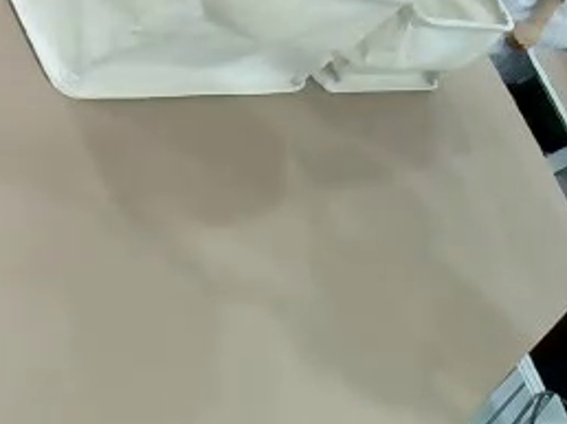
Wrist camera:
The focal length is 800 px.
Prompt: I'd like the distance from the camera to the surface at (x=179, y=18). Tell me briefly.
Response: The surface at (x=179, y=18) lies at roughly 460mm from the camera.

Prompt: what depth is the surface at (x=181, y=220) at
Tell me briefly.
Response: The scene depth at the surface at (x=181, y=220) is 502mm.

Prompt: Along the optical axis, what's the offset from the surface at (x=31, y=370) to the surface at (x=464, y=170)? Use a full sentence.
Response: The surface at (x=464, y=170) is farther from the camera than the surface at (x=31, y=370) by 532mm.

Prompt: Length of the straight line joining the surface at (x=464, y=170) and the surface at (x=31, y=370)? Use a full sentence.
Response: Measured in 3D, the distance from the surface at (x=464, y=170) to the surface at (x=31, y=370) is 638mm.

